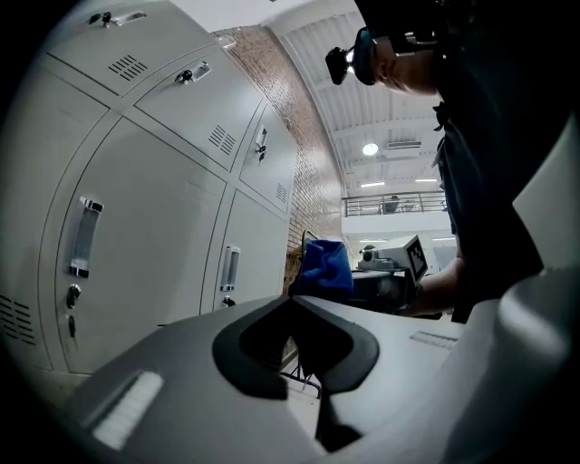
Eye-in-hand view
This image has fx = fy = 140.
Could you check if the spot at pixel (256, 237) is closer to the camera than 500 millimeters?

yes

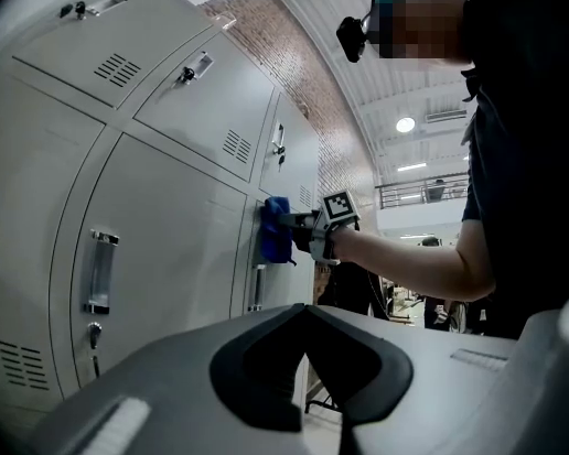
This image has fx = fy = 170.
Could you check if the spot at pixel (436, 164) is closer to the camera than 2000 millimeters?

no

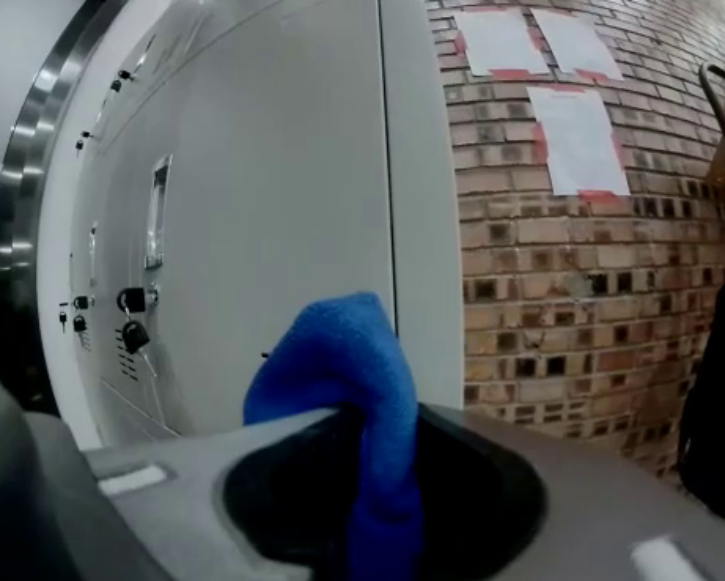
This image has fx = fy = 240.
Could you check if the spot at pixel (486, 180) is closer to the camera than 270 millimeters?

no

